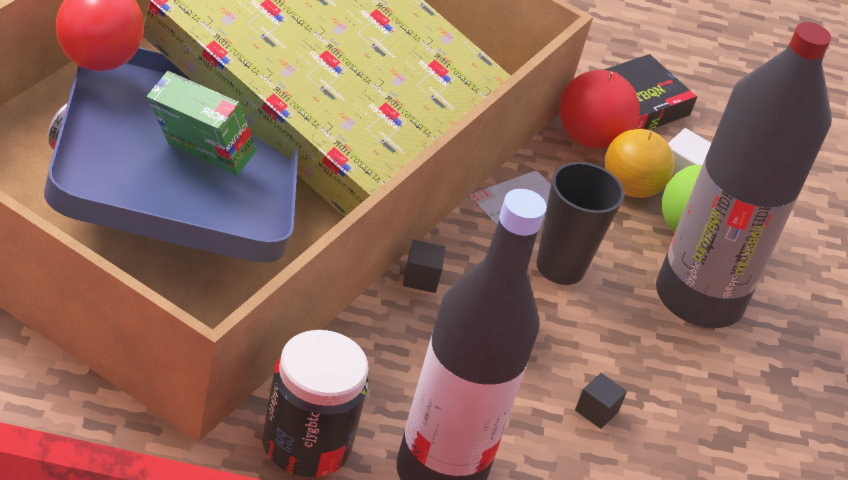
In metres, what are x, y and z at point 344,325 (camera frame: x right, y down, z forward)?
(-0.070, 0.075, 1.517)

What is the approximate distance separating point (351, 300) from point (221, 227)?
0.14 m

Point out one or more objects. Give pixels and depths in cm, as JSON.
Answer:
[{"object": "bottle", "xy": [476, 356], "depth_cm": 127.4}]

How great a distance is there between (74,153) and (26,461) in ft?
1.90

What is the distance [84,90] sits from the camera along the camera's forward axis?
159.0 cm

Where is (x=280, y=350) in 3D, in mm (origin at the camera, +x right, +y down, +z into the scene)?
(-120, 92, 1446)

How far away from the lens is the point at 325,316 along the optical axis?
1.50 meters

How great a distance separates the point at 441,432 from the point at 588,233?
0.30m

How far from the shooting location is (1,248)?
141.0 centimetres

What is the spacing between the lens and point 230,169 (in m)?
1.53

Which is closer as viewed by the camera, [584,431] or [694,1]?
[584,431]

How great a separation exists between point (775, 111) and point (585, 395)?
288mm

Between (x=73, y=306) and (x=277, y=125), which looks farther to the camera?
(x=277, y=125)

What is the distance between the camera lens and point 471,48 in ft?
5.47

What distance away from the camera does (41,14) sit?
5.282 feet

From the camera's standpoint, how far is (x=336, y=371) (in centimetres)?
133.7

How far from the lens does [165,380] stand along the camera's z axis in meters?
1.38

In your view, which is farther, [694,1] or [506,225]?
[694,1]
